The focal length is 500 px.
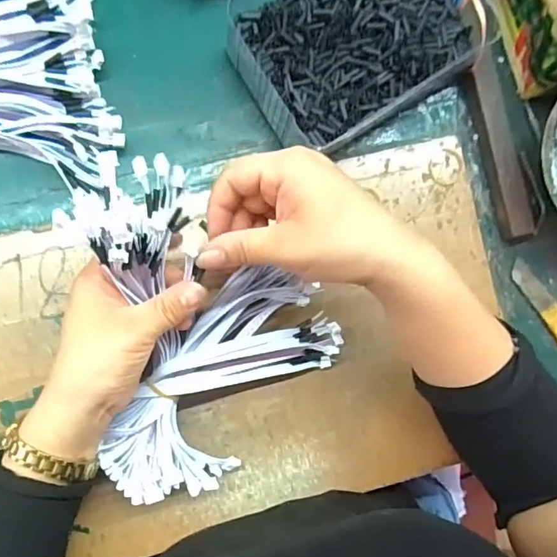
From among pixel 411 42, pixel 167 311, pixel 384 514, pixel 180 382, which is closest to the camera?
pixel 384 514

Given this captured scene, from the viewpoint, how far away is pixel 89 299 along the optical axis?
293mm

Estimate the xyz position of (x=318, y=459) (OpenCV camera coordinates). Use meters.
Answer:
(0.030, 0.145, 0.378)

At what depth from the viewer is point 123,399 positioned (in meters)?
0.308

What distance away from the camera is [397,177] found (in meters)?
0.436

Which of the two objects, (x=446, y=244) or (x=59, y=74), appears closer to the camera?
(x=59, y=74)

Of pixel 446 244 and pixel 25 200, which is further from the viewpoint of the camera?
pixel 446 244

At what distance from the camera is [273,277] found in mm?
369

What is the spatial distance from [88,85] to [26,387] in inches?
8.72

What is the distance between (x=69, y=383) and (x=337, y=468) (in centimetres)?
21.7

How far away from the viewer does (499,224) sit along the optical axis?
0.447 meters

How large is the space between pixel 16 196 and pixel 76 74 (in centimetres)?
9.8

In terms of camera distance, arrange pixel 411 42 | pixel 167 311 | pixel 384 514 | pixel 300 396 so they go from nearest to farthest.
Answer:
pixel 384 514 < pixel 167 311 < pixel 300 396 < pixel 411 42

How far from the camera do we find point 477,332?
0.306 meters

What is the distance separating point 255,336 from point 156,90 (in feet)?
0.692

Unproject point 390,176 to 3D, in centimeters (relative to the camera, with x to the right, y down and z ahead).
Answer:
(8.6, -7.5, 43.5)

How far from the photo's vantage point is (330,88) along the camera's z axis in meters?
0.428

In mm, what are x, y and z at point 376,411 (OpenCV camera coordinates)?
(76, 109, 395)

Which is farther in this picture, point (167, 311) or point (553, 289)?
point (553, 289)

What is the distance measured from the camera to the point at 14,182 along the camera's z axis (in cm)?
37.4

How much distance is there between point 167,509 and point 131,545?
3.8 cm

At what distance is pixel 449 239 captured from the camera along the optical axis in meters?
0.439

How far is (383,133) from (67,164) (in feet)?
0.823
